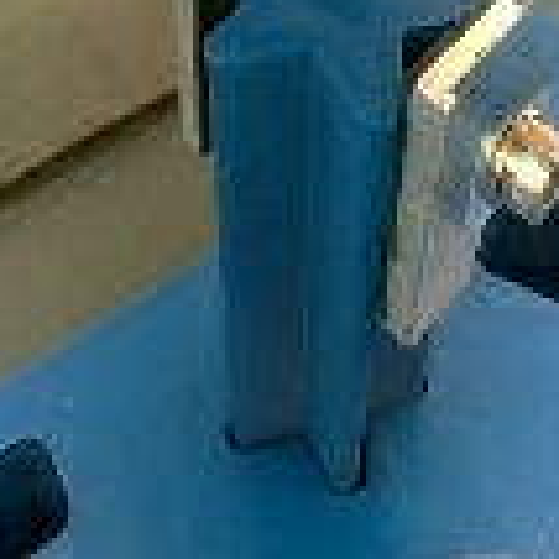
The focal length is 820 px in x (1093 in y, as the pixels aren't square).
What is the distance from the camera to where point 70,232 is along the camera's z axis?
28.8 cm

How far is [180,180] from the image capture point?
301mm

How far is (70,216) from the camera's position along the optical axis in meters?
0.293

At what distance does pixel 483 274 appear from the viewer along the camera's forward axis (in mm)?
204

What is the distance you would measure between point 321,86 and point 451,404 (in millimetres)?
82

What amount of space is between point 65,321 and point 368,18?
16.9 cm

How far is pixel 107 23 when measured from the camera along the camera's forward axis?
30.8 centimetres

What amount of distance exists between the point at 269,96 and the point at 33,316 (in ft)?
0.551

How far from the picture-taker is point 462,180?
117mm

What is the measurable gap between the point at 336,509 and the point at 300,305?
0.039m

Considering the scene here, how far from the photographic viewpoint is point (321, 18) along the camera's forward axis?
125 mm

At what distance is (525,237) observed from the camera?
0.235 metres

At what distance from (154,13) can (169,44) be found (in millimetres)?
10

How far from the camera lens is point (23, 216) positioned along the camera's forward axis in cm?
29.3

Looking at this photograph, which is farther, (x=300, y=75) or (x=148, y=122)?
(x=148, y=122)

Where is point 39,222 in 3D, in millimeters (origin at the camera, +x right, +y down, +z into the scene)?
(-86, -15, 292)

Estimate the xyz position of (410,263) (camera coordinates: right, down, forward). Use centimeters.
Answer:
(2.0, -0.2, 12.5)

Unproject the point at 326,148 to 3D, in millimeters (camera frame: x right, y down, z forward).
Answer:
(7, -15, 125)

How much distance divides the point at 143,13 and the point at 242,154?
0.657 feet

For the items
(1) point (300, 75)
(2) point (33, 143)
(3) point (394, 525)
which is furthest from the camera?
(2) point (33, 143)

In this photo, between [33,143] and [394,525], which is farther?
[33,143]

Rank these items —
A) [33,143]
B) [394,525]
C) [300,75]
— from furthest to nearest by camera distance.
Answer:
[33,143] → [394,525] → [300,75]
